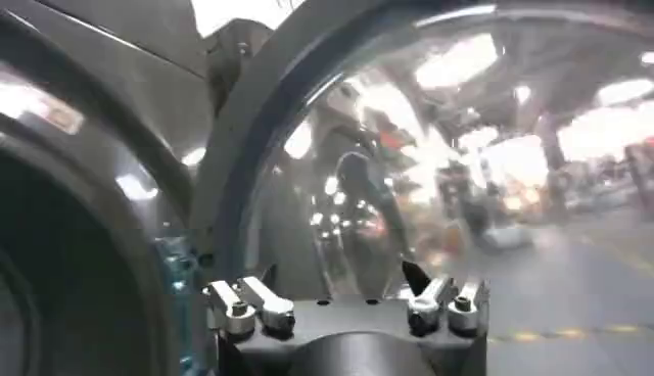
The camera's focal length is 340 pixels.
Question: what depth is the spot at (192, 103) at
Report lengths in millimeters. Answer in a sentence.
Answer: The estimated depth of the spot at (192, 103) from the camera is 488 millimeters.

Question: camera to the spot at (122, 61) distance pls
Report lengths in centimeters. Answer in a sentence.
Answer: From where the picture was taken, the spot at (122, 61) is about 39.5 centimeters away.

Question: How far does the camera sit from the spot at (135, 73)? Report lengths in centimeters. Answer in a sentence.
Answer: The z-distance from the camera to the spot at (135, 73) is 40.9 centimeters.

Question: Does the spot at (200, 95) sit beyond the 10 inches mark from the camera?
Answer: yes

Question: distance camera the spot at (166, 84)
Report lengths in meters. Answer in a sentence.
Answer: Along the camera's viewing axis, the spot at (166, 84) is 0.449 meters out.

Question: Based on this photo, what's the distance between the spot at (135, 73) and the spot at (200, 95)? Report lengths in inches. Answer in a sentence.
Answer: The straight-line distance between the spot at (135, 73) and the spot at (200, 95) is 4.4 inches.

